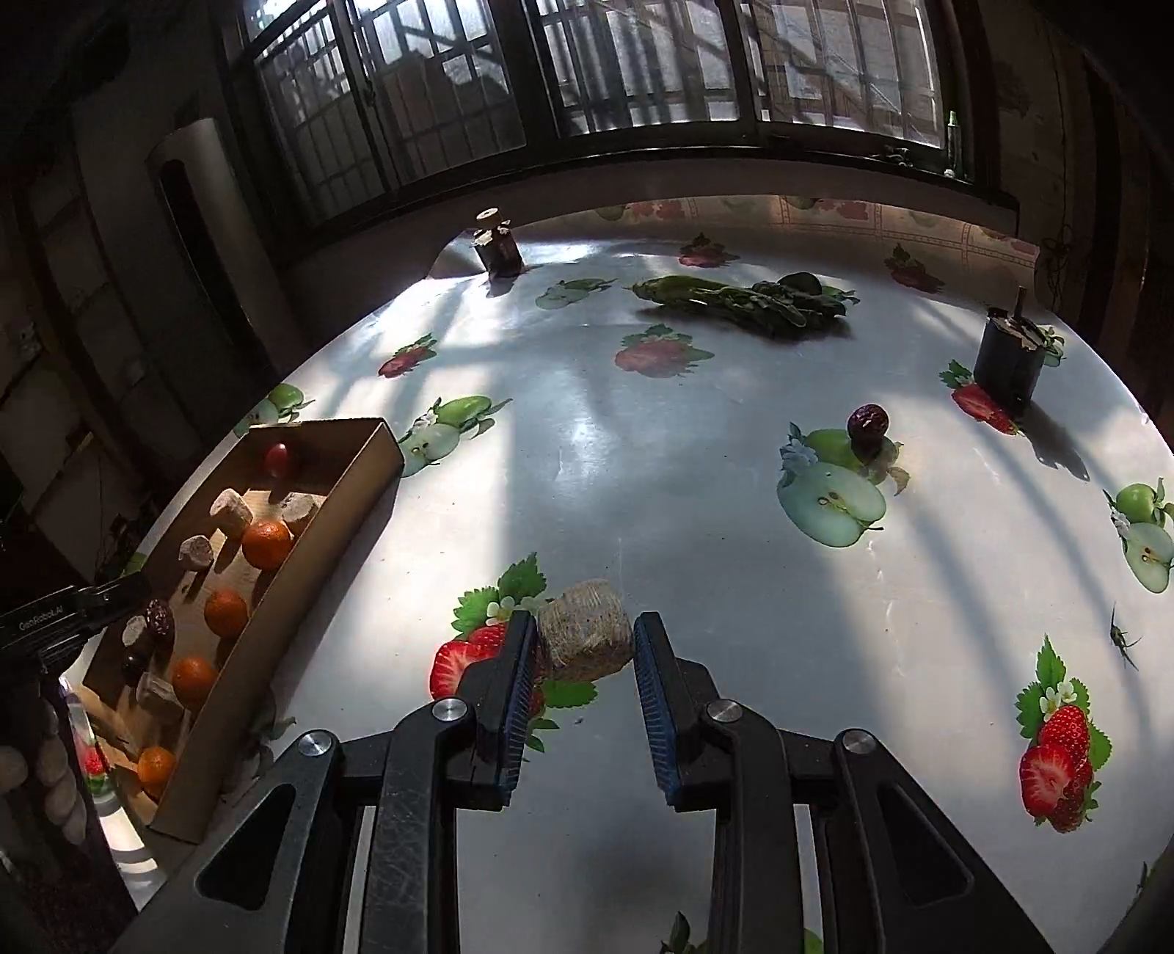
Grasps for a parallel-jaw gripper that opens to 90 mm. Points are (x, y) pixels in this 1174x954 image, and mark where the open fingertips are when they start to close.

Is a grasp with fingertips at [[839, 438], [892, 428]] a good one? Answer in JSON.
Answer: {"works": true}

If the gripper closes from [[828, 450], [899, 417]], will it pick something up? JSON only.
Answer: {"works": true}

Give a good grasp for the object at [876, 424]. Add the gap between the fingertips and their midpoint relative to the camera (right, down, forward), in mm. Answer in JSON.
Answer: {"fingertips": [[847, 401], [891, 469]], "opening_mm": 64, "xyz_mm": [169, -44, 223]}

